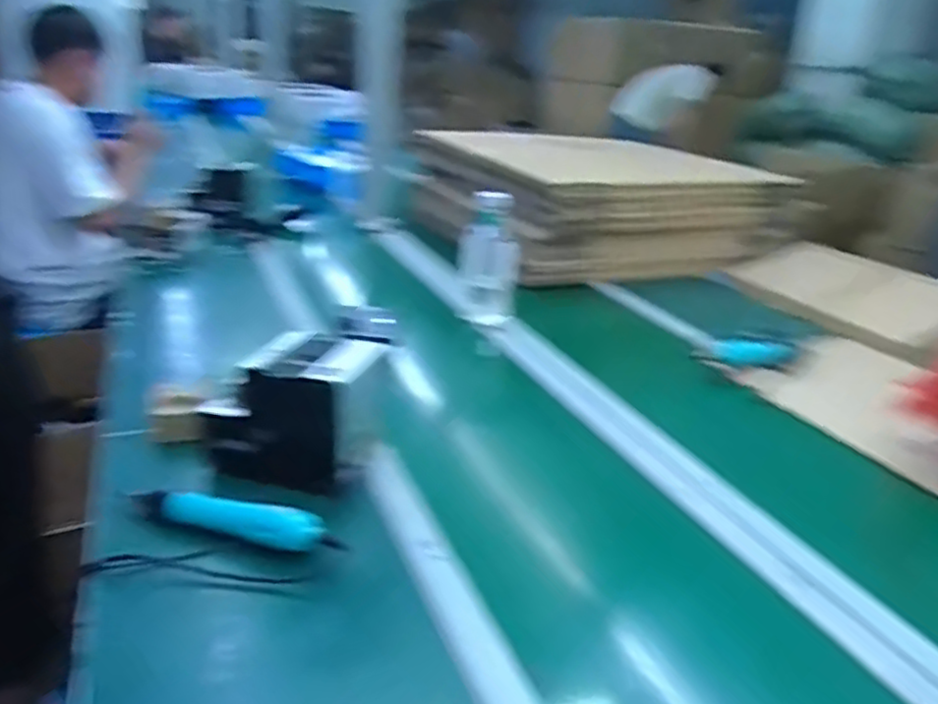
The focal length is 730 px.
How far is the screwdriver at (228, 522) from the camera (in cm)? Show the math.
Edges: (136, 506), (346, 545)
Real size across the view ~ 22.5 cm
Size in pixels = sqrt((346 - 136)**2 + (545 - 506)**2) = 214 px
Distance = focal length * real size / size in pixels = 730 * 22.5 / 214 = 76.8 cm
